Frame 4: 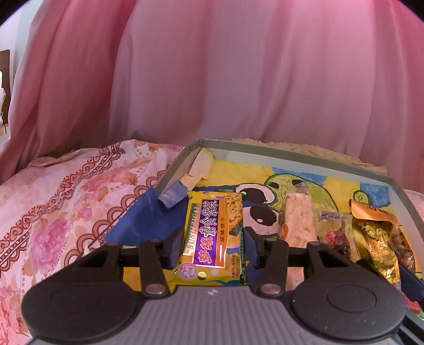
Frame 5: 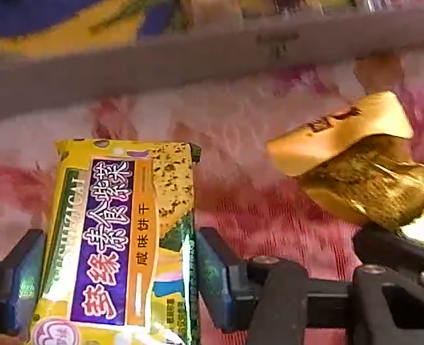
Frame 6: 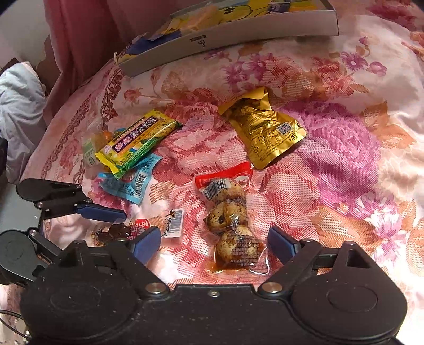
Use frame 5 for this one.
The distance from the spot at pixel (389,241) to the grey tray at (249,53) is 12.3 centimeters.
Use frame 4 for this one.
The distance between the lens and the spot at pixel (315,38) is 26.0 centimeters.
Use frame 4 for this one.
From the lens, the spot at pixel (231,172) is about 27.9 centimeters away.
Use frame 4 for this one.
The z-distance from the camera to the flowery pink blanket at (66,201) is 24.3 centimeters.
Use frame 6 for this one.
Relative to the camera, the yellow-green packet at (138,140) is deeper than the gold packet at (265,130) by 3.5 centimeters.
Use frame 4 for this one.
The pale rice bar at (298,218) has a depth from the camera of 16.4 centimeters.
